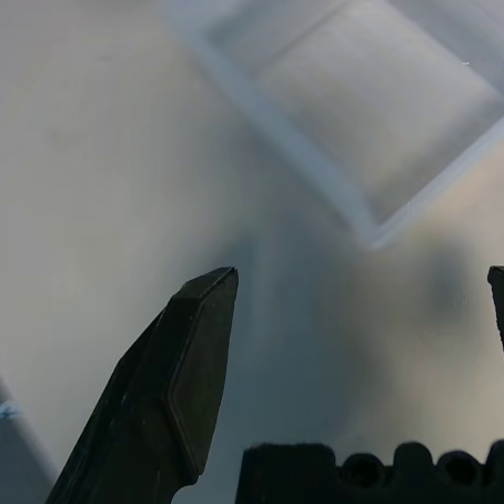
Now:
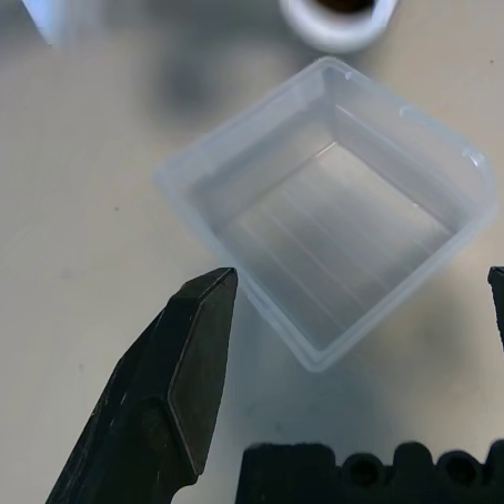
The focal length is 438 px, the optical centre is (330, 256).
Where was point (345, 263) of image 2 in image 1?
[388, 132]
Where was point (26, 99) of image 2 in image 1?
out of view
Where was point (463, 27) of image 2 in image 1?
out of view
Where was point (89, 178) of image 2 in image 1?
[69, 21]
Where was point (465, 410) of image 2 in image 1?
out of view
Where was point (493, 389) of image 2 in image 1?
out of view
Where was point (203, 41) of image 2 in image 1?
out of view
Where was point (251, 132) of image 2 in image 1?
out of view
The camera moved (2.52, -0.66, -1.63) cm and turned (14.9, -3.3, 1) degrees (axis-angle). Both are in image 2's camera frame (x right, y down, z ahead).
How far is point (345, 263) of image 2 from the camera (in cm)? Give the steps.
Match in image 1: (388, 132)
Lens distortion: small
With the camera's turn undone = (388, 132) rotated by (-14.9, 3.3, -1) degrees = (410, 247)
Disparity in x = 410 - 345 = 65 px
Pixels from centre = 410 - 330 = 80 px
Depth = (focal length * move right - pixels from centre * move ahead) / disparity = (438 * 2.52 - 80 * (-1.63)) / 65 = (1103.76 - (-130.4)) / 65 = 1234.16 / 65 = 19.0 cm
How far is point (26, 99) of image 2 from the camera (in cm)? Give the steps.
Match in image 1: out of view, so can't triangulate
Depth ~ 29.1 cm
